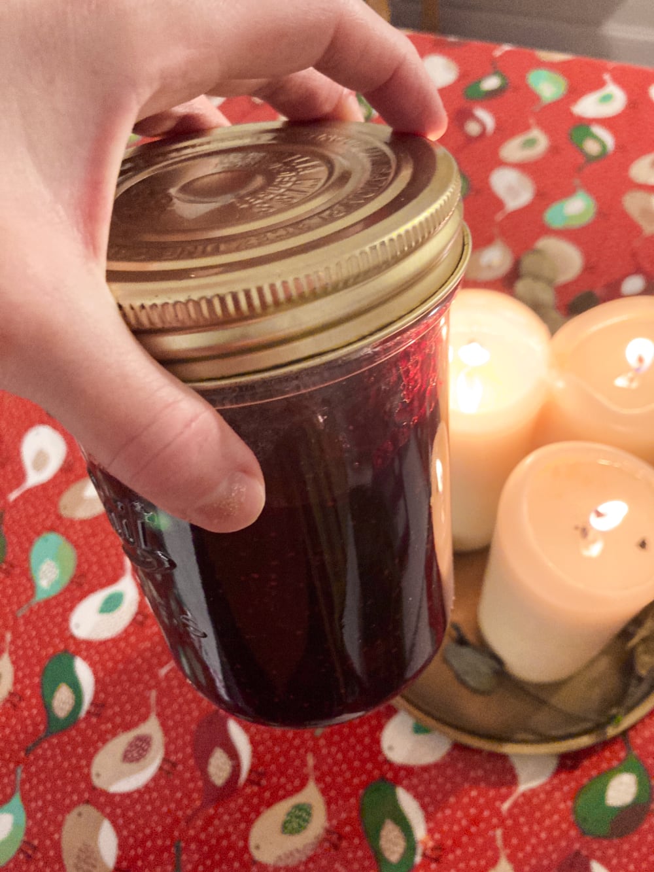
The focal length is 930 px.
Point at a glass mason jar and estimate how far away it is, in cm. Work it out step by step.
Pixel: (311, 401)
Edge pixels: (290, 126), (311, 724)
Apparent span = sqrt((311 - 290)**2 + (724 - 126)**2) = 598 px
Actual span ~ 15.8 cm
Distance from the camera = focal length * actual span / apparent span = 930 * 15.8 / 598 = 24.6 cm
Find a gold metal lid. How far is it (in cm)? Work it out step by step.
Pixel: (280, 241)
Edge pixels: (107, 275), (460, 207)
Apparent span = sqrt((460 - 107)**2 + (275 - 207)**2) = 359 px
Actual span ~ 8.3 cm
Distance from the camera = focal length * actual span / apparent span = 930 * 8.3 / 359 = 21.5 cm
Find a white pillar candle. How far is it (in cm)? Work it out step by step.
Pixel: (491, 402)
Edge pixels: (473, 549), (504, 295)
Apparent span = sqrt((504 - 473)**2 + (549 - 295)**2) = 256 px
Actual span ~ 11.4 cm
Distance from the camera = focal length * actual span / apparent span = 930 * 11.4 / 256 = 41.4 cm
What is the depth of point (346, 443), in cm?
24.0
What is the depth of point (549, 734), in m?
0.365
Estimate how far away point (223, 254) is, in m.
0.207
